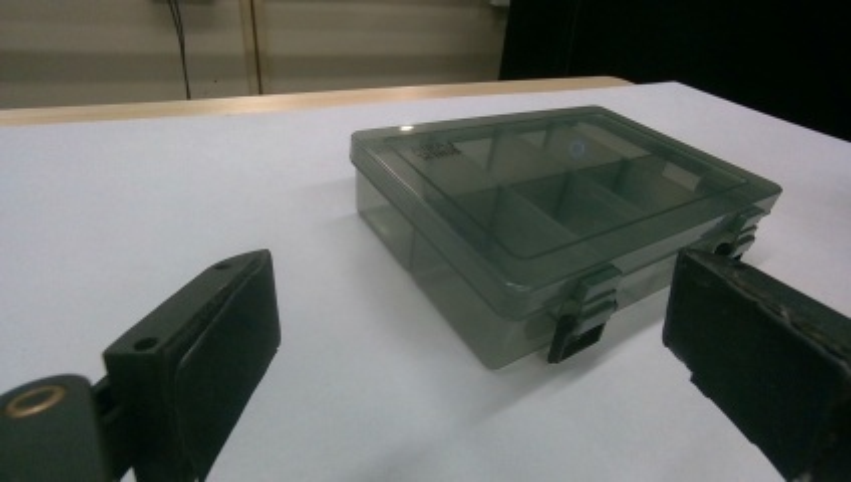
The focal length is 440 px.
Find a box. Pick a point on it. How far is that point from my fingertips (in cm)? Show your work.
Where the fingertips would meet: pixel (463, 270), depth ≈ 11.4 cm
Box: pixel (536, 209), depth ≈ 19.3 cm
Ahead = object depth − fingertip depth = 19.3 − 11.4 = 7.9 cm
Right of the fingertips ≈ 3.9 cm
Down from the fingertips ≈ -2.1 cm
Distance = √(ahead² + right² + down²) = √(7.9² + 3.9² + (-2.1)²) = 9.1 cm
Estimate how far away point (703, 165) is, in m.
0.257
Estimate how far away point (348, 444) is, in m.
0.141
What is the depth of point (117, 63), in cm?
113.8
